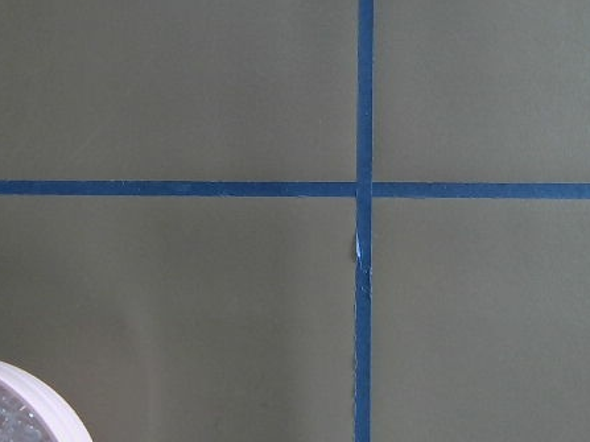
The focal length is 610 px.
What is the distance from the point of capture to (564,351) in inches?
15.15

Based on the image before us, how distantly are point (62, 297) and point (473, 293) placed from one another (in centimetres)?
27.0

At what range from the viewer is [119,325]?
410 millimetres

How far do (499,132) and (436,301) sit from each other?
0.387 ft

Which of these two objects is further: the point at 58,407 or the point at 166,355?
the point at 166,355

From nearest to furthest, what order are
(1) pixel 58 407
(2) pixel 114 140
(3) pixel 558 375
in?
(1) pixel 58 407 < (3) pixel 558 375 < (2) pixel 114 140

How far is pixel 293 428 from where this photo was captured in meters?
0.396

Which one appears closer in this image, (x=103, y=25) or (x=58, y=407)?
(x=58, y=407)

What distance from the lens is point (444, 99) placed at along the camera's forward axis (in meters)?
0.399

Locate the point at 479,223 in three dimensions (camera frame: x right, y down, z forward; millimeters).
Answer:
(120, 2, 393)

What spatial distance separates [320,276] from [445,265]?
8.1cm

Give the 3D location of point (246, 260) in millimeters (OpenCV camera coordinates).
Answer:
(-32, 26, 405)

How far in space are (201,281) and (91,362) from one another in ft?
0.292

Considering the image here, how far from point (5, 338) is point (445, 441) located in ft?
0.965

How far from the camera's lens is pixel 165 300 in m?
0.408

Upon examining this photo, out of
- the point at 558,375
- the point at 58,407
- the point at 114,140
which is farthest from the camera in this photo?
the point at 114,140

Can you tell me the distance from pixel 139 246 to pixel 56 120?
10.6 cm

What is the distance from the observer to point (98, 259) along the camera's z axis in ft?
1.358

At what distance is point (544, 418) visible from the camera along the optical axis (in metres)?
0.384

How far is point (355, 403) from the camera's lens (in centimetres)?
39.4

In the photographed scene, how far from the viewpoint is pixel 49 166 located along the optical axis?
16.56 inches

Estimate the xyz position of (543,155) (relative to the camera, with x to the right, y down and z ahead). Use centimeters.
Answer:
(16.1, -4.3, 39.2)

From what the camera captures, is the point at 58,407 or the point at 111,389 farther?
the point at 111,389
